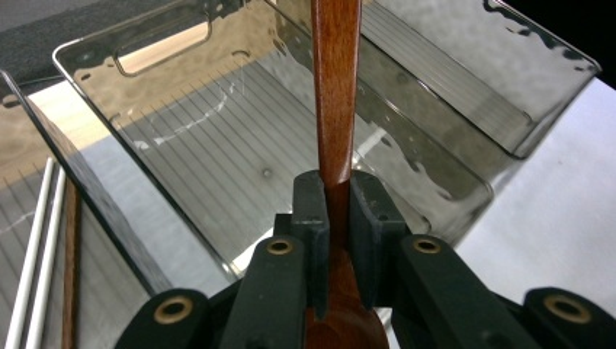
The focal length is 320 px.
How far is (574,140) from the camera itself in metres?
0.33

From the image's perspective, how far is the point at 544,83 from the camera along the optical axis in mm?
309

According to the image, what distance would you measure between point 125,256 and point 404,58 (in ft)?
1.08

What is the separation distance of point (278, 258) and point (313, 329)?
44 millimetres

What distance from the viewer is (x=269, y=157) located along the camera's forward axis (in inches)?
10.73

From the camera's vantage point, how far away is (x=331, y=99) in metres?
0.08

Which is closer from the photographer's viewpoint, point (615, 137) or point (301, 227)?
point (301, 227)

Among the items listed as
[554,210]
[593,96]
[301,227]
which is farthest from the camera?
[593,96]

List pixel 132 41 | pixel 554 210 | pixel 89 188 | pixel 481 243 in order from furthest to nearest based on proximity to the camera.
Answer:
pixel 554 210 > pixel 481 243 > pixel 132 41 > pixel 89 188

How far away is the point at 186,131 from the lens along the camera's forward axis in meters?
0.27

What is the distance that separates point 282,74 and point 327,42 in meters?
0.24

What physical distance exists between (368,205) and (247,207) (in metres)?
0.18

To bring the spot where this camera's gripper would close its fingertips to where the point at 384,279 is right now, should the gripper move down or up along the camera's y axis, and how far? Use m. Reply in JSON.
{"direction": "down", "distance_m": 0.018}

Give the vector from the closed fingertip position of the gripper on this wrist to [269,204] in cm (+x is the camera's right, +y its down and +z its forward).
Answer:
(-4.0, 1.6, 14.0)

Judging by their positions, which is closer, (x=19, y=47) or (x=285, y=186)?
(x=285, y=186)

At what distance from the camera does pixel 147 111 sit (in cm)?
27.7

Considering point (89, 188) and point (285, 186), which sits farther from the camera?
point (285, 186)

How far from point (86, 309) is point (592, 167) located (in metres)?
0.46

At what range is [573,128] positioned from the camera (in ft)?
1.11

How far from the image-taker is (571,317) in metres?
0.05

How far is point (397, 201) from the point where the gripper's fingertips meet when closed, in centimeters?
16.7

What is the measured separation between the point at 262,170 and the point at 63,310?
0.532ft

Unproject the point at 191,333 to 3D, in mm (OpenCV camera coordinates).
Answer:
(-19, 26, 51)

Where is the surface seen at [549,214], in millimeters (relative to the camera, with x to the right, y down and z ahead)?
(221, 36, 286)

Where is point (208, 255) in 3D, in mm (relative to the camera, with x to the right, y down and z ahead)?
(-73, 59, 230)

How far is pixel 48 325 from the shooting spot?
0.20m

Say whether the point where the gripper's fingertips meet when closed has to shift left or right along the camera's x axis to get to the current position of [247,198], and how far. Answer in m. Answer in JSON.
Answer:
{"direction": "left", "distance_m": 0.058}
